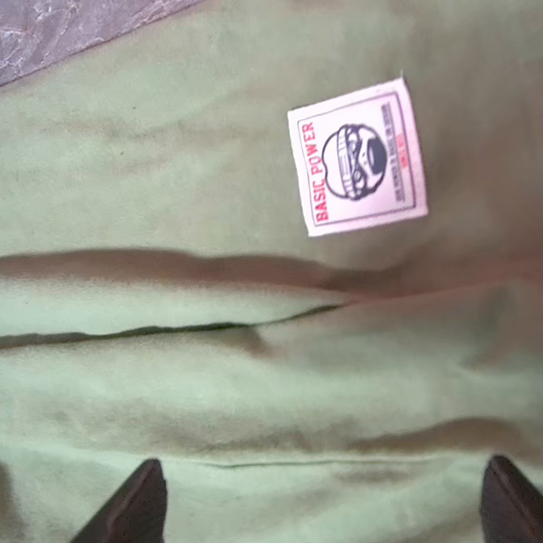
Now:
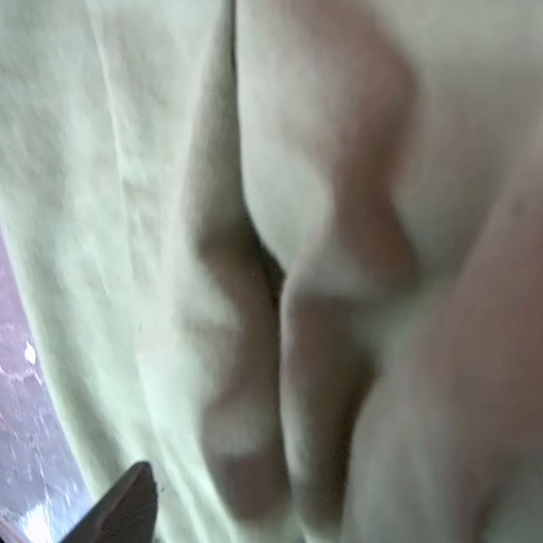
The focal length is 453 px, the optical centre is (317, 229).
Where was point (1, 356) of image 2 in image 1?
out of view
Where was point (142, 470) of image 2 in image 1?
on the gripper
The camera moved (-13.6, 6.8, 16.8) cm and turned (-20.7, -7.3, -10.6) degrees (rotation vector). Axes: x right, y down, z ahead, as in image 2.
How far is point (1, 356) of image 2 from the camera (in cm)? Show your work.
Same point in image 1: out of view, so can't triangulate
Depth ~ 22.0 cm
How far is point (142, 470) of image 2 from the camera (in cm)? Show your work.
Same point in image 1: it moves with the camera, so can't triangulate
Depth ~ 9.0 cm
